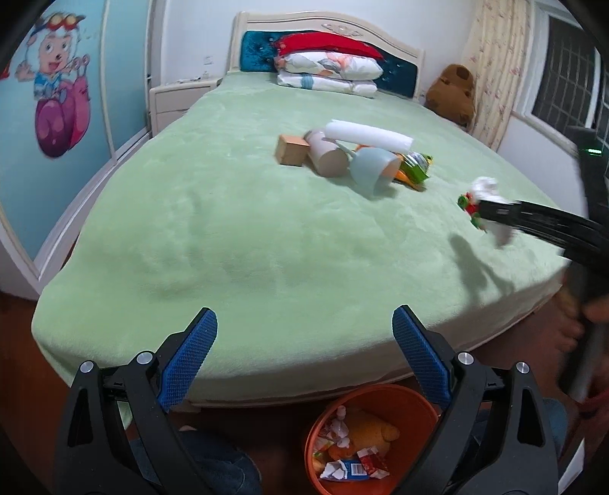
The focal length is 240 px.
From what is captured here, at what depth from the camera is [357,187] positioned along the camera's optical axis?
28.4 centimetres

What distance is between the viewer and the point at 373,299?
0.183 metres

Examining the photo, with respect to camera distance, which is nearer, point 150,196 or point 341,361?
point 341,361

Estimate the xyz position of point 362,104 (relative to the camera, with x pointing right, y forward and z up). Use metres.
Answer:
(0.277, 0.961, 0.694)

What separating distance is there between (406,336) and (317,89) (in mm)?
1509

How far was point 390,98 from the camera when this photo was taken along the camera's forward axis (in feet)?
4.899

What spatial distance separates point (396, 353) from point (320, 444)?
1.093 feet

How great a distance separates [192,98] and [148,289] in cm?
171.6

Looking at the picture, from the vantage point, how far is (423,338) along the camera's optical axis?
0.259ft

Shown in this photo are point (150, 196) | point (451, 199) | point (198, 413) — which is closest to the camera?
point (150, 196)

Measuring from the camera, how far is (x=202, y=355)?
0.088 meters

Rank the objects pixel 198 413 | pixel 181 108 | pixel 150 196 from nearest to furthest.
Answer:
pixel 150 196 < pixel 198 413 < pixel 181 108

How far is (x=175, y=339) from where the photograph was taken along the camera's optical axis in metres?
0.077

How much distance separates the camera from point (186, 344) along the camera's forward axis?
0.247ft

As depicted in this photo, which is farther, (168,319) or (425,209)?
(425,209)

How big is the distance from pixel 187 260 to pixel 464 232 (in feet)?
1.058

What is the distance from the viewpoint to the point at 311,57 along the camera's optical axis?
1.058m

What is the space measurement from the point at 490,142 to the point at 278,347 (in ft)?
7.784

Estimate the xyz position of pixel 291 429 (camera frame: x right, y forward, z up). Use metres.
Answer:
(-0.034, 0.446, -0.444)

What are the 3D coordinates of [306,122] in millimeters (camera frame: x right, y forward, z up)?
(4, 493, 291)

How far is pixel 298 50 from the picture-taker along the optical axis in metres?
1.034

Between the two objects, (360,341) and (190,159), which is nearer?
(360,341)

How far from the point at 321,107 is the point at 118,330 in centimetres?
79.6
